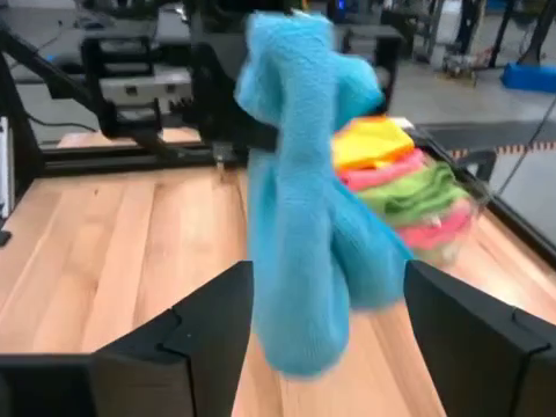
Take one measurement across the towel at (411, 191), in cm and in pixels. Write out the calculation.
Real size ~ 5.6 cm
Endpoints: (405, 176), (422, 218)
Size in the image = sqrt((422 - 405)**2 + (218 - 176)**2) = 45 px
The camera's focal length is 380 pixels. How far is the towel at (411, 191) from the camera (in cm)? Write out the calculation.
Depth = focal length * real size / size in the image = 380 * 5.6 / 45 = 47.3 cm
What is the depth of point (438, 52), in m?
4.988
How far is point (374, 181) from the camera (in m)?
0.450
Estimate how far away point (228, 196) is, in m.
0.610
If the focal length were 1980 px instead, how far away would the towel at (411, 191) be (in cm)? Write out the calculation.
Depth = focal length * real size / size in the image = 1980 * 5.6 / 45 = 246.4 cm
